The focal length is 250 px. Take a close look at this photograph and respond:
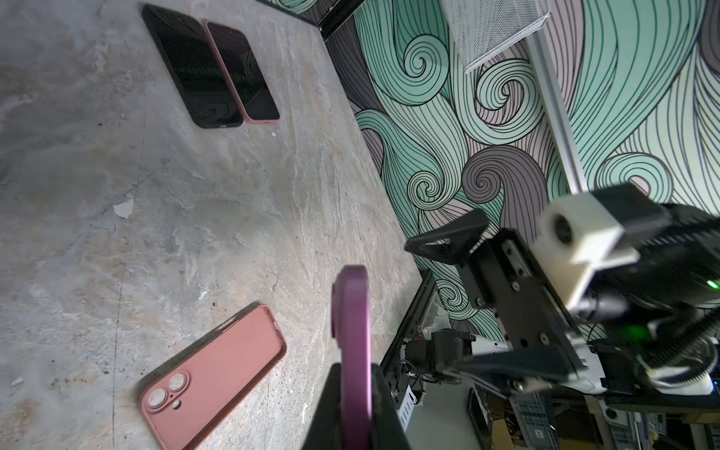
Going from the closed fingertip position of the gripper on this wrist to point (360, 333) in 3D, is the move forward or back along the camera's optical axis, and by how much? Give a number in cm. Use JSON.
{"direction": "back", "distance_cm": 2.8}

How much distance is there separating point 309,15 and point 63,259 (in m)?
0.722

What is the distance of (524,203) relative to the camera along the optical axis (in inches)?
25.08

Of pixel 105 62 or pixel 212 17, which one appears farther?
pixel 212 17

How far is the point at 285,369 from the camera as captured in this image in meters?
0.345

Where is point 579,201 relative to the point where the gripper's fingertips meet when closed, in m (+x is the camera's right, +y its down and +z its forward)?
(0.138, -0.068, 0.060)

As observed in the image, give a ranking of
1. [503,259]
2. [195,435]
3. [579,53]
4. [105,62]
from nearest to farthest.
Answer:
[503,259] → [195,435] → [105,62] → [579,53]

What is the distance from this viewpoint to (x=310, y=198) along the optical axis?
0.469 metres

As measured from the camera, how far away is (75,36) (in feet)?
0.857

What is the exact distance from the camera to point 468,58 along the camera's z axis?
0.526m

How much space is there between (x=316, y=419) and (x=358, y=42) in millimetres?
826

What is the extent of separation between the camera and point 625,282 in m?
0.199

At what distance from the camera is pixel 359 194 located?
605mm

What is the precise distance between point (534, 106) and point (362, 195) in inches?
16.80

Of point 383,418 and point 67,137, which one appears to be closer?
point 383,418

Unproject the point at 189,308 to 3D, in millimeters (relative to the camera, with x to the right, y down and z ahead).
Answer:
(-181, 79, 277)

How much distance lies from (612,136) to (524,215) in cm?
21.4

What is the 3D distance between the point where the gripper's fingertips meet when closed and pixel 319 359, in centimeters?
33.2

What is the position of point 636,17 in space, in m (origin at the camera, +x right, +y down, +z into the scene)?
(0.504, -0.359, 0.452)

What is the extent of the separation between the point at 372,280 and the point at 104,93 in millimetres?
481

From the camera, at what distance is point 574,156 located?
53.6cm

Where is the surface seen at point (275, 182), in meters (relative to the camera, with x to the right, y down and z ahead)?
(-0.130, -0.076, 0.416)

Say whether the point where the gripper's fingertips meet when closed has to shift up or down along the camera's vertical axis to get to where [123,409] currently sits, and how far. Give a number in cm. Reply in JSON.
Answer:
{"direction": "down", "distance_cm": 9.4}

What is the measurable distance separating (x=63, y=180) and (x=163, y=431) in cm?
23.4

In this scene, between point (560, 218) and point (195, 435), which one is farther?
point (195, 435)

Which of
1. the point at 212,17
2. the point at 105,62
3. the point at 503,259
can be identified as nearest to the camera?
the point at 503,259

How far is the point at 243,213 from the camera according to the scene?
357 mm
